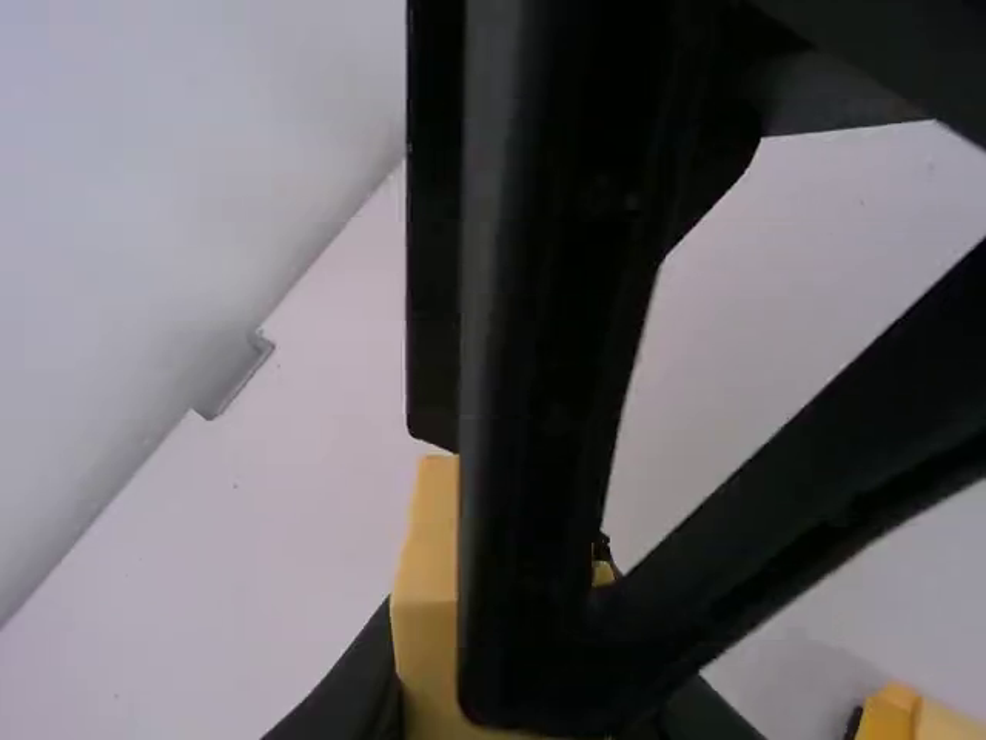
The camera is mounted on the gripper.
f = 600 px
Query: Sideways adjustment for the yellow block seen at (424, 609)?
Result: left: 0.8 cm
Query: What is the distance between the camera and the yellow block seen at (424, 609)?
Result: 5.9 cm
